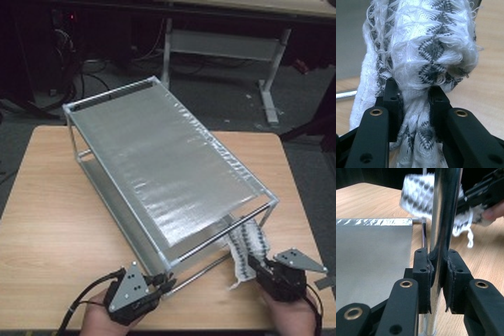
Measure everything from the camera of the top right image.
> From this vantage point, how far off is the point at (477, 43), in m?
0.222 meters
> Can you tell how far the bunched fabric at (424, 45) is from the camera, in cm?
7.1 centimeters
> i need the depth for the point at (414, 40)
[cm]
7.1 centimeters
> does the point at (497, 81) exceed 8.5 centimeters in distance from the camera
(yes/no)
yes
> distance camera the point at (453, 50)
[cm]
7.3 centimeters
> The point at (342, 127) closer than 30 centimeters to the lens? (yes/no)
yes
